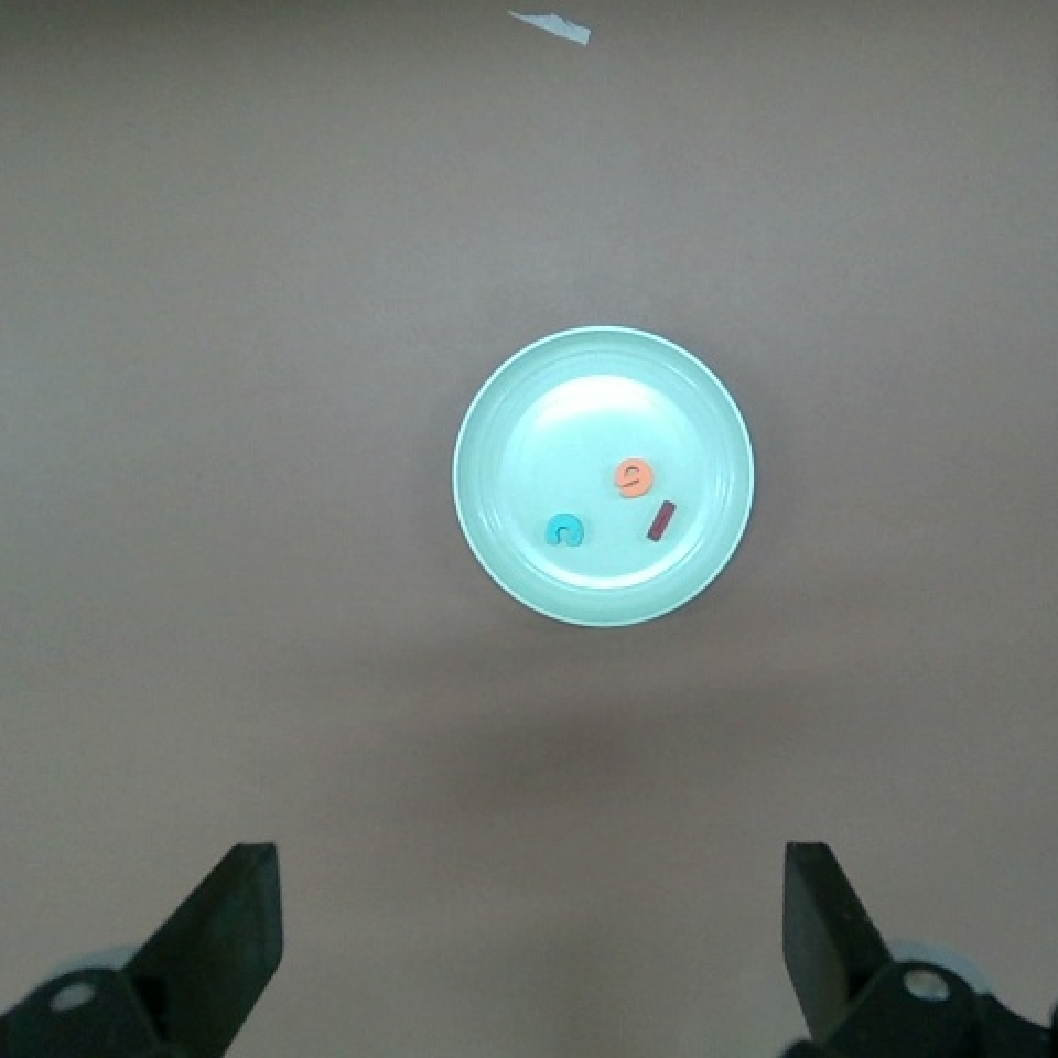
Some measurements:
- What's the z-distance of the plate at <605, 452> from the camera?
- 57.8 cm
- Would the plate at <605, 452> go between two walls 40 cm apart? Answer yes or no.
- yes
